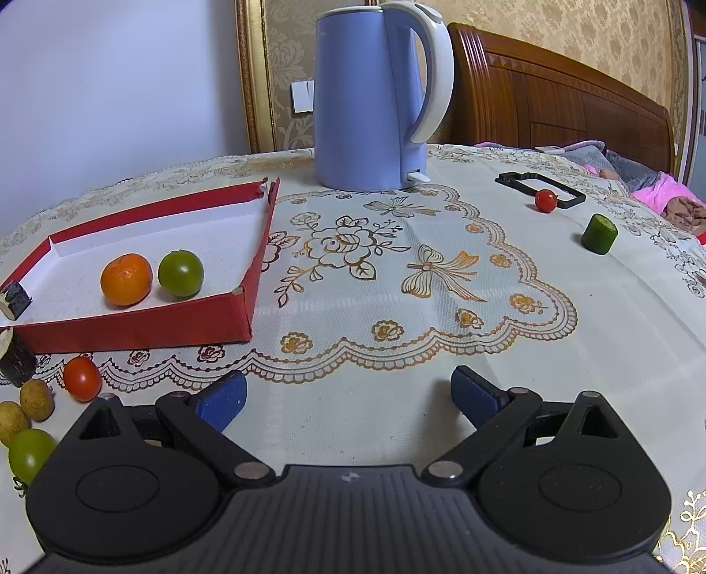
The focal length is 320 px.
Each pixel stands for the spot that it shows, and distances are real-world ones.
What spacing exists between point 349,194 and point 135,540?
0.373 m

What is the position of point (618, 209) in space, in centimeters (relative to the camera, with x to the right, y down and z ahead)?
(39.0, -12.2, 34.9)

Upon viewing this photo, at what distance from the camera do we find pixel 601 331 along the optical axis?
0.564 ft

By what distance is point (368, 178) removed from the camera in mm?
366

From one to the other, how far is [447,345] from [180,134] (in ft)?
3.134

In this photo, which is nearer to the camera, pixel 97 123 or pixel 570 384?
pixel 570 384

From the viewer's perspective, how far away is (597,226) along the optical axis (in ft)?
0.800

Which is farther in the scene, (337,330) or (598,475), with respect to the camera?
(337,330)

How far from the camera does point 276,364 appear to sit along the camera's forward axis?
17.2 cm

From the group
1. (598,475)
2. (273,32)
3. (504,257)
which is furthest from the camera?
(273,32)

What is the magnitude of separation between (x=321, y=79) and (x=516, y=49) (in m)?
0.951

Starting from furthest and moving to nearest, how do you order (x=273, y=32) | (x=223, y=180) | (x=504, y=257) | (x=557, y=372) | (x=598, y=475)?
(x=273, y=32), (x=223, y=180), (x=504, y=257), (x=557, y=372), (x=598, y=475)

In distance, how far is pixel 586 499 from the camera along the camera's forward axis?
0.127ft

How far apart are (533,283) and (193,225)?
32.1cm

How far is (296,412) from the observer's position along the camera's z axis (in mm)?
147

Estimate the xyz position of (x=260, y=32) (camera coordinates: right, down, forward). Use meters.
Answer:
(-0.224, -0.663, 0.623)

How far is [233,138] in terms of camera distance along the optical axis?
84.7cm

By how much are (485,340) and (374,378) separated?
0.069 meters

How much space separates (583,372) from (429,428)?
9.9 cm

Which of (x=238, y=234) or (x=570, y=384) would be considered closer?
(x=570, y=384)

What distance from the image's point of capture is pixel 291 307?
21.0cm

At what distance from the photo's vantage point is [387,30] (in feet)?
0.895

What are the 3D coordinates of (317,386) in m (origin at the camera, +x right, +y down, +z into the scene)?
(-0.016, 0.046, 0.159)
